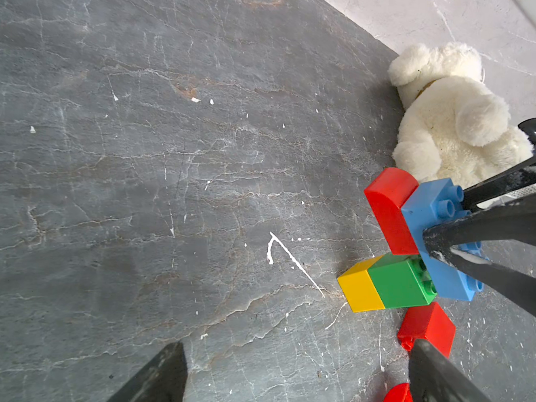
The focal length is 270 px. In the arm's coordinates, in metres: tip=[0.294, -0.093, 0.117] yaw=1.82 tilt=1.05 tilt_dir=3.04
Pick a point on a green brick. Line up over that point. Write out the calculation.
Green brick: at (396, 273)
Where the gripper would land: (214, 360)
Error right in the image ≈ 0.105 m
Error up in the image ≈ 0.051 m
Image right, in the arm's axes = (cos(yaw), sin(yaw)) = (cos(1.82), sin(1.82)) = (-0.247, 0.969)
Image up, in the arm's axes = (-sin(yaw), cos(yaw)) = (-0.969, -0.247)
Move = error right × image right + error up × image up = 0.105 × (-0.247, 0.969) + 0.051 × (-0.969, -0.247) = (-0.075, 0.089) m
New position = tip + move = (0.294, -0.093) + (-0.075, 0.089) = (0.219, -0.004) m
Distance to move = √((-0.075)² + 0.089²) = 0.116 m
Lined up to begin with (within 0.02 m)? 0.116 ≥ 0.02, so no
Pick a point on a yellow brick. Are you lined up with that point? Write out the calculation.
Yellow brick: at (358, 289)
Where the gripper would land: (214, 360)
Error right in the image ≈ 0.107 m
Error up in the image ≈ 0.049 m
Image right, in the arm's axes = (cos(yaw), sin(yaw)) = (cos(1.82), sin(1.82)) = (-0.247, 0.969)
Image up, in the arm's axes = (-sin(yaw), cos(yaw)) = (-0.969, -0.247)
Move = error right × image right + error up × image up = 0.107 × (-0.247, 0.969) + 0.049 × (-0.969, -0.247) = (-0.074, 0.092) m
New position = tip + move = (0.294, -0.093) + (-0.074, 0.092) = (0.220, -0.001) m
Distance to move = √((-0.074)² + 0.092²) = 0.118 m
Lined up (within 0.02 m)? 0.118 ≥ 0.02, so no
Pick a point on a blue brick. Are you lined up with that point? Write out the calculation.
Blue brick: at (431, 208)
Where the gripper would land: (214, 360)
Error right in the image ≈ 0.079 m
Error up in the image ≈ 0.071 m
Image right, in the arm's axes = (cos(yaw), sin(yaw)) = (cos(1.82), sin(1.82)) = (-0.247, 0.969)
Image up, in the arm's axes = (-sin(yaw), cos(yaw)) = (-0.969, -0.247)
Move = error right × image right + error up × image up = 0.079 × (-0.247, 0.969) + 0.071 × (-0.969, -0.247) = (-0.088, 0.059) m
New position = tip + move = (0.294, -0.093) + (-0.088, 0.059) = (0.206, -0.034) m
Distance to move = √((-0.088)² + 0.059²) = 0.106 m
Lined up (within 0.02 m)? 0.106 ≥ 0.02, so no
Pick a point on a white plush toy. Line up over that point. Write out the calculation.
White plush toy: at (474, 139)
Where the gripper would land: (214, 360)
Error right in the image ≈ 0.216 m
Error up in the image ≈ 0.189 m
Image right, in the arm's axes = (cos(yaw), sin(yaw)) = (cos(1.82), sin(1.82)) = (-0.247, 0.969)
Image up, in the arm's axes = (-sin(yaw), cos(yaw)) = (-0.969, -0.247)
Move = error right × image right + error up × image up = 0.216 × (-0.247, 0.969) + 0.189 × (-0.969, -0.247) = (-0.236, 0.163) m
New position = tip + move = (0.294, -0.093) + (-0.236, 0.163) = (0.058, 0.070) m
Distance to move = √((-0.236)² + 0.163²) = 0.287 m
Lined up to begin with (within 0.02 m)? 0.287 ≥ 0.02, so no
